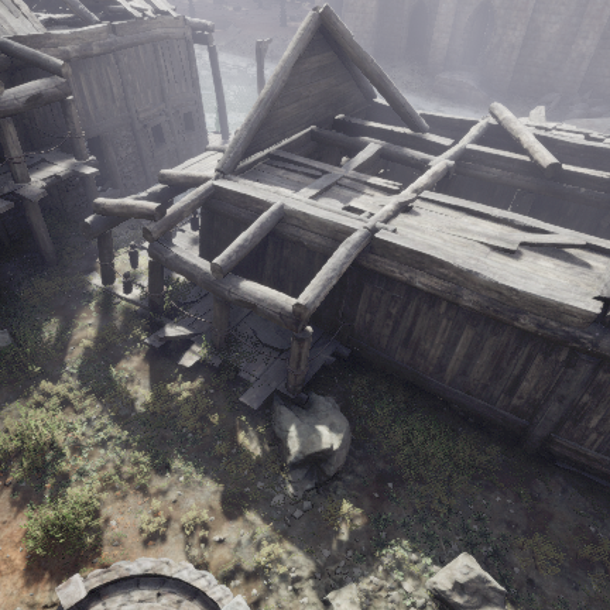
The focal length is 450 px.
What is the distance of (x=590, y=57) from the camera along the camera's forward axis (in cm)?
3048

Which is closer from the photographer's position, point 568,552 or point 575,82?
point 568,552

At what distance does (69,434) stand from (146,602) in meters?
4.24

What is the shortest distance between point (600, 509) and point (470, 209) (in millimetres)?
6908

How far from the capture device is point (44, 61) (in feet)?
43.2

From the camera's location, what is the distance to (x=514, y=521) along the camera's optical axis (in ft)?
29.0

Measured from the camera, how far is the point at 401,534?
8.45m

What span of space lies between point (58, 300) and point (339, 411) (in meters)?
8.85

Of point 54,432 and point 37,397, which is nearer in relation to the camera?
point 54,432

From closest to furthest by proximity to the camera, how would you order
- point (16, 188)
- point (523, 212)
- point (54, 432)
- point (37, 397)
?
point (54, 432) → point (37, 397) → point (16, 188) → point (523, 212)

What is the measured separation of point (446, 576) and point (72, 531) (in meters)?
6.73

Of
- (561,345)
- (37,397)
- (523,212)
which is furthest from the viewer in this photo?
(523,212)

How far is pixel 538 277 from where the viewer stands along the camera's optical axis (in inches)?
364

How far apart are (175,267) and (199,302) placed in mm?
2353

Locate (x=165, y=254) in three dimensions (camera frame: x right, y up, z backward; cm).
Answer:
(-335, 116, -1069)

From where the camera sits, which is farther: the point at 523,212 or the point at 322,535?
the point at 523,212

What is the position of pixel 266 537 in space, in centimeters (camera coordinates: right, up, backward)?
(-75, -442, -816)

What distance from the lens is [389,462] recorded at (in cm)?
955

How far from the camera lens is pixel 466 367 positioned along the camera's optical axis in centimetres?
1019

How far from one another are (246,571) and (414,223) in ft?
26.4

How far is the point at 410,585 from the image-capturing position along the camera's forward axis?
7.74 meters

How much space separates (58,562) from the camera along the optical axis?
292 inches

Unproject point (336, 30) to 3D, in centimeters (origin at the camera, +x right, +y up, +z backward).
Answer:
(80, 754, -1339)
